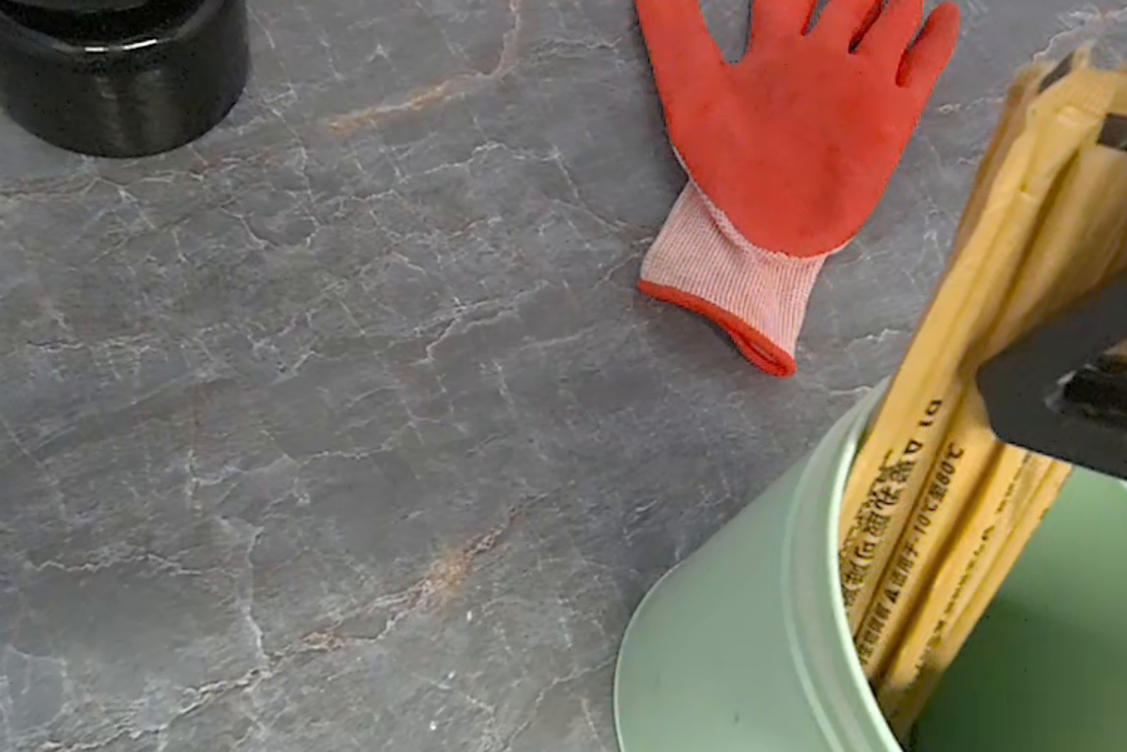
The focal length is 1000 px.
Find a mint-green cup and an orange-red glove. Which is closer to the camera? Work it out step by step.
Mint-green cup: at (771, 723), depth ≈ 21.2 cm
Orange-red glove: at (800, 94), depth ≈ 42.4 cm
Depths: 21.2 < 42.4
Closer: mint-green cup
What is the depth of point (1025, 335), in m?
0.180
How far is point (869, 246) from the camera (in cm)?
42.2
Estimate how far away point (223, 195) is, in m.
0.359
